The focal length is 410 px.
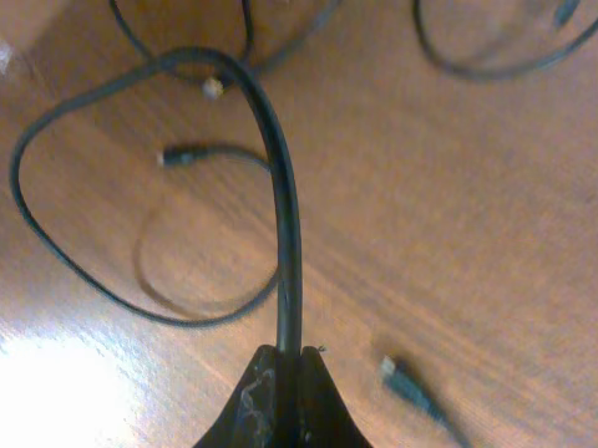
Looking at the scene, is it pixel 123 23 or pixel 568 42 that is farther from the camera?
pixel 123 23

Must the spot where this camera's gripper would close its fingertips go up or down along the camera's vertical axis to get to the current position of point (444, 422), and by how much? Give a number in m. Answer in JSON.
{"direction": "down", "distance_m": 0.100}

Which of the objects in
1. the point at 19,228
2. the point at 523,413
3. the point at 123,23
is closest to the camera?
the point at 523,413

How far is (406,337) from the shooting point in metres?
0.288

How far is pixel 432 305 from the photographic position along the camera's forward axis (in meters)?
0.291

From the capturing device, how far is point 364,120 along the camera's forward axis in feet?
1.099

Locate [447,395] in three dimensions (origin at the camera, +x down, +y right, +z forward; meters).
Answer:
(0.117, 0.102, 0.275)

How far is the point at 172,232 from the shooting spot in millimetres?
335

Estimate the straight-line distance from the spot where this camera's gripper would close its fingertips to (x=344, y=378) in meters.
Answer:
0.210

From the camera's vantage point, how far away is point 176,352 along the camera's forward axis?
310mm

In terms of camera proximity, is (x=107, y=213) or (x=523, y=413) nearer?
(x=523, y=413)

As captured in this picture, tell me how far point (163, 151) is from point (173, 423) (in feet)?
0.728

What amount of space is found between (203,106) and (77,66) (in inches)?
5.73

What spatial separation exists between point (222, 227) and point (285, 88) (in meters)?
0.133

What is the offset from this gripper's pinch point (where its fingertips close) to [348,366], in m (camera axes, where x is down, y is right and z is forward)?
(0.068, 0.037, 0.194)

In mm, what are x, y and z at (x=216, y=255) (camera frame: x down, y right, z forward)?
(25, -66, 324)

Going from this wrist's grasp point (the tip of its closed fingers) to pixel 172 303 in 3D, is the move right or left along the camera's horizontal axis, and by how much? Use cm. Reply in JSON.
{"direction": "left", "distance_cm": 9.9}

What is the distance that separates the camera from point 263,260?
318mm

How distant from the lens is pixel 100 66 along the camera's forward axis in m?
0.390

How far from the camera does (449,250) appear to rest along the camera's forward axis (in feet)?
0.981

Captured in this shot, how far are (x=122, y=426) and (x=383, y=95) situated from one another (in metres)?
0.333

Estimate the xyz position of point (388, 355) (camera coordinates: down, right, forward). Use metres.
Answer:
(0.093, 0.063, 0.287)

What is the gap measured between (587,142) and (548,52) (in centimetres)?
8.1

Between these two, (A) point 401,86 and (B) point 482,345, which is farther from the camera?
(A) point 401,86

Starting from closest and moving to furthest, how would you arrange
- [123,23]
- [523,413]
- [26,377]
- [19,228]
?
1. [523,413]
2. [26,377]
3. [19,228]
4. [123,23]

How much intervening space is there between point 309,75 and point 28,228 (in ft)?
0.934

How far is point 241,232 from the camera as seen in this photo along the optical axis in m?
0.326
